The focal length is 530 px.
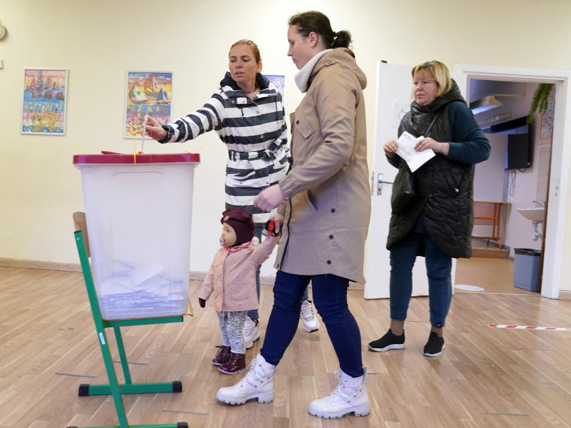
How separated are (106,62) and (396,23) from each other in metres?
2.57

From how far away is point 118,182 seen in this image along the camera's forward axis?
5.36 ft

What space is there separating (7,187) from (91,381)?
10.8 ft

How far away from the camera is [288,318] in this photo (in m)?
1.88

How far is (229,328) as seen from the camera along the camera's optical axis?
92.2 inches

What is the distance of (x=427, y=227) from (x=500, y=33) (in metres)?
2.87

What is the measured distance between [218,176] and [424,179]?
2415 millimetres

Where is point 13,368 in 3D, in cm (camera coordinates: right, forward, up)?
(-117, 226, -66)

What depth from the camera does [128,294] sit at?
167cm

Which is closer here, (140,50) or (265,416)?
(265,416)

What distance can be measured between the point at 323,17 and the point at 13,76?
12.9 ft

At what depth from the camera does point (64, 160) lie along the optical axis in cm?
473

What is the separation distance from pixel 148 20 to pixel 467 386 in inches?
154

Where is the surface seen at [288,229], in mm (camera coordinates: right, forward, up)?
(12, 1885, -55)

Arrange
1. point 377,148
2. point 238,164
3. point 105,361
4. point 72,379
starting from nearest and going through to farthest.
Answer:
point 105,361, point 72,379, point 238,164, point 377,148

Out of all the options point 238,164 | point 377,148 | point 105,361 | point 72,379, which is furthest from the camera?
point 377,148

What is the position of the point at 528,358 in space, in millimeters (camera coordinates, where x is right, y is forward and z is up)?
(1279, 2787, -760)

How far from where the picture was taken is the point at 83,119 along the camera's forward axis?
4715 millimetres

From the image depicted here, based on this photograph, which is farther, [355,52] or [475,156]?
[355,52]

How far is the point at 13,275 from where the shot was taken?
14.4 feet

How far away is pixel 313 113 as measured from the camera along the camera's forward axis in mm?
1804

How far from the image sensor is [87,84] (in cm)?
470
